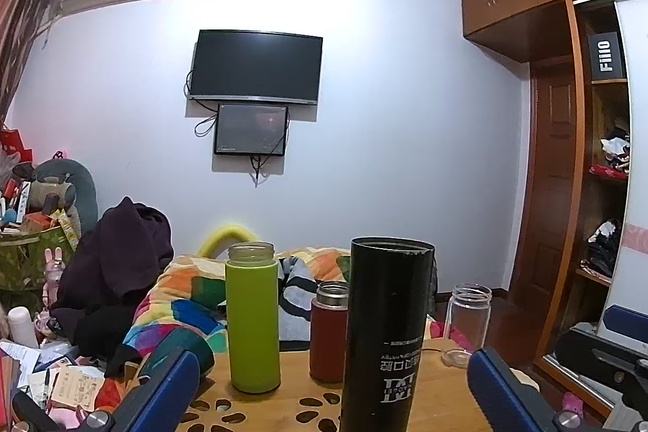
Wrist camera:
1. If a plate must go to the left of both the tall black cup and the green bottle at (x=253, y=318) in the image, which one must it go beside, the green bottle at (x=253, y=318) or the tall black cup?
the green bottle
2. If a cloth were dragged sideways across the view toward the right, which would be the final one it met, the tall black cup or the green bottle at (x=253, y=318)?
the tall black cup
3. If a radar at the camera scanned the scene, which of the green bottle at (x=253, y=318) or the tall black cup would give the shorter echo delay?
the tall black cup
